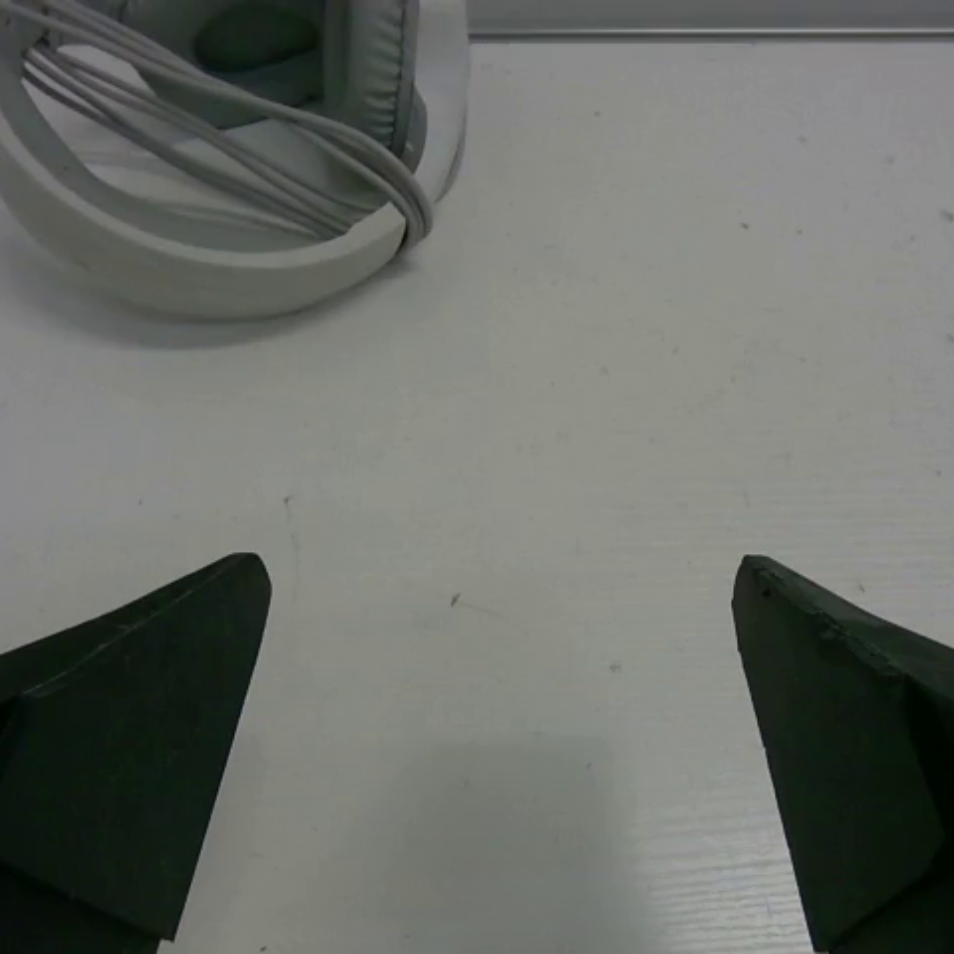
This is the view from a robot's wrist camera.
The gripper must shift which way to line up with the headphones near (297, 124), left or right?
left
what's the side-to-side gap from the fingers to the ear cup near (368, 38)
left: 5.4cm
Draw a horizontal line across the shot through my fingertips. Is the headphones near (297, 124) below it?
no
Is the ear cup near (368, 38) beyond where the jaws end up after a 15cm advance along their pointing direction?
yes
